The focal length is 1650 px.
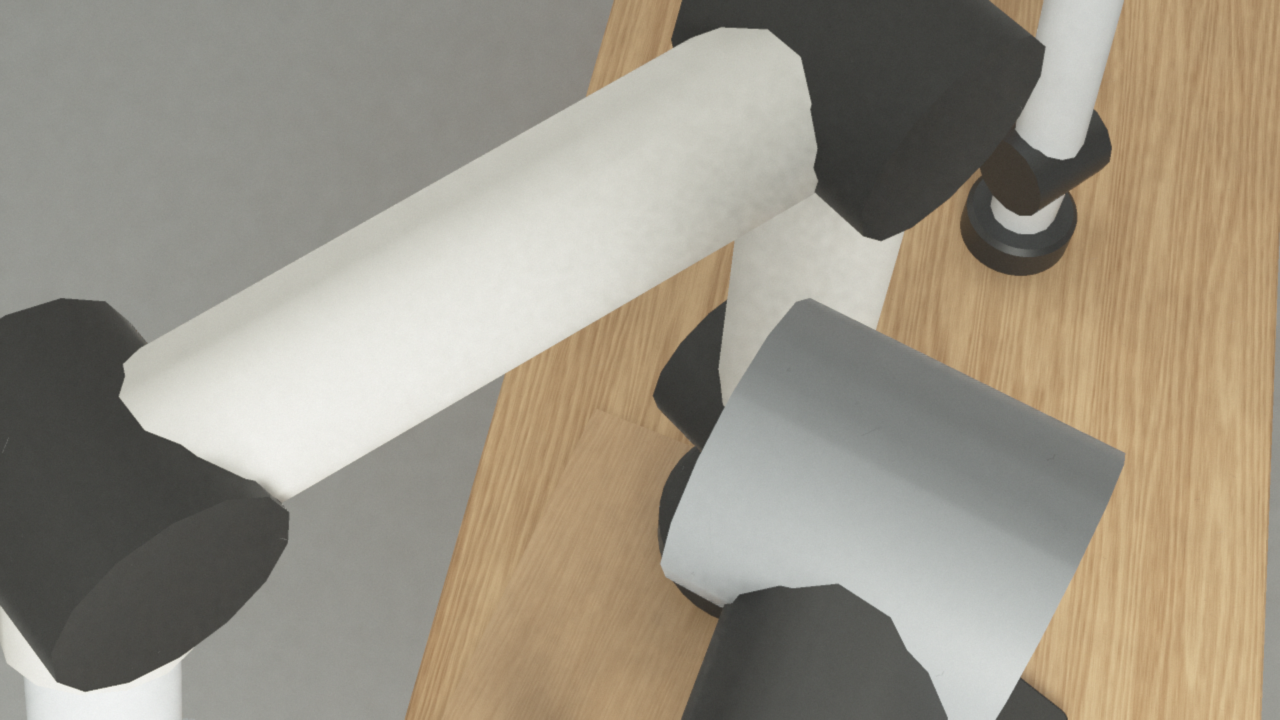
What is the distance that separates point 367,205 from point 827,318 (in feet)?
5.947

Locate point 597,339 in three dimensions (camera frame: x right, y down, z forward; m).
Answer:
(-0.031, -0.015, 1.214)

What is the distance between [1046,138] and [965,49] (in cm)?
52.9

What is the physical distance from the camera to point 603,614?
1111mm

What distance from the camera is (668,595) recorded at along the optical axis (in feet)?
3.668

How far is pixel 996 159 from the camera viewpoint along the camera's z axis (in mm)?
1166

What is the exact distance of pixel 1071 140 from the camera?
1.129 meters

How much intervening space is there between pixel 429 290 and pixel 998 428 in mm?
241

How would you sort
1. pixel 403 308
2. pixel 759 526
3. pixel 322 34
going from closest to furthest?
pixel 759 526, pixel 403 308, pixel 322 34

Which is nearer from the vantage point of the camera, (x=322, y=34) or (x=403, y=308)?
(x=403, y=308)

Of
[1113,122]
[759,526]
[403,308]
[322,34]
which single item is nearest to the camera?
[759,526]

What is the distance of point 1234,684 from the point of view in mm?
1098

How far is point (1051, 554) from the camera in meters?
0.449

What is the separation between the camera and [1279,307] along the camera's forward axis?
2.195 m

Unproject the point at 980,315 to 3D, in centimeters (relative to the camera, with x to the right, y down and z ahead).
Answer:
(25.4, -3.3, 123.0)

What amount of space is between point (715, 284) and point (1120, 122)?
14.23 inches

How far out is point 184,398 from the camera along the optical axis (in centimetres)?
61.4

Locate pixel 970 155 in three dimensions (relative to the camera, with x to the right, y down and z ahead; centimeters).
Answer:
(13.9, -8.6, 69.2)

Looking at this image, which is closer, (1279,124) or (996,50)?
(996,50)

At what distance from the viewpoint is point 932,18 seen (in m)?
0.629

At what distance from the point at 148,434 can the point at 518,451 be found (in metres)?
0.569

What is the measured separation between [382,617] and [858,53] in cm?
145.5

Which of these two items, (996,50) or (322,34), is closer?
(996,50)
